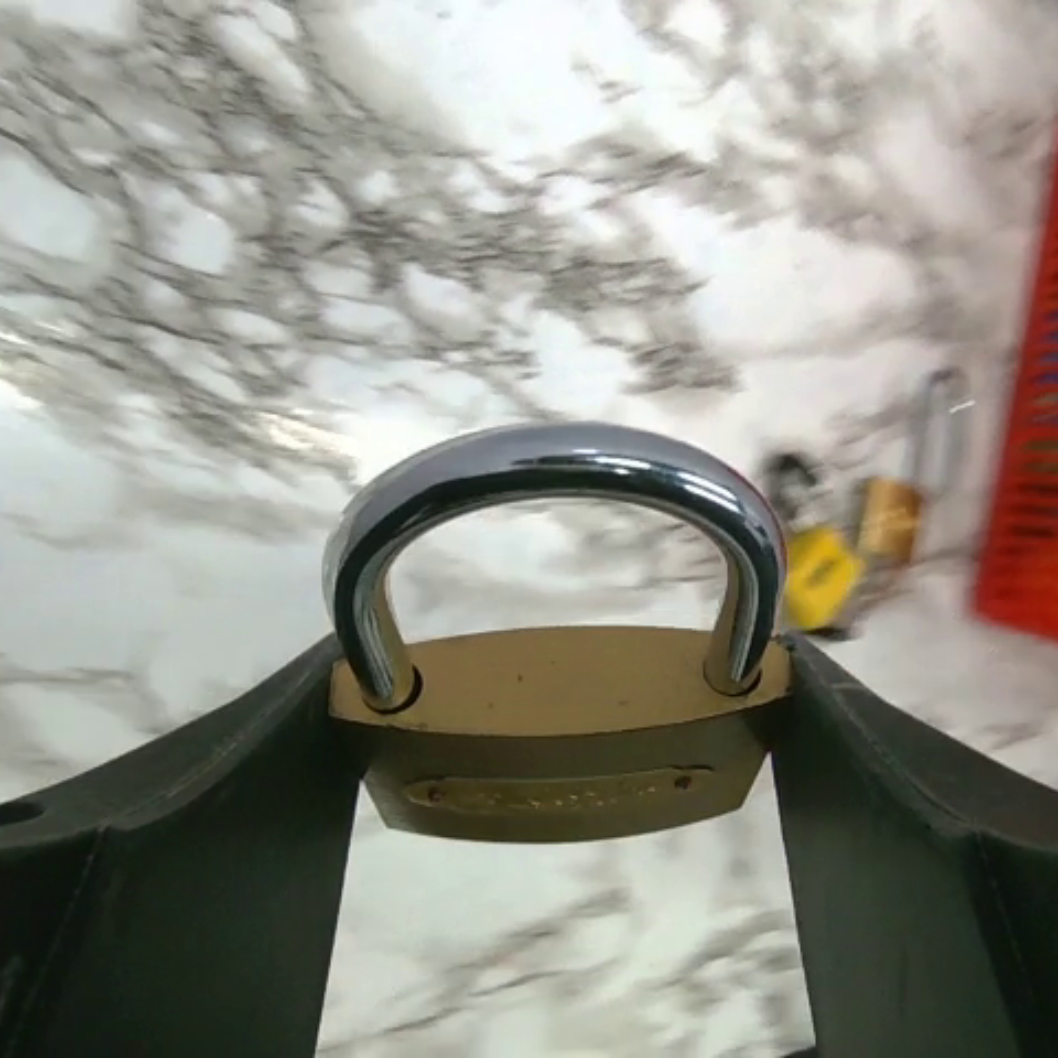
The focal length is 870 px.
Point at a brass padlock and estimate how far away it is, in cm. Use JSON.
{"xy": [587, 732], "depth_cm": 11.8}
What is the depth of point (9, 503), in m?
0.263
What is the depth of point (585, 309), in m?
0.381
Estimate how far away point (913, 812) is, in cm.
7.4
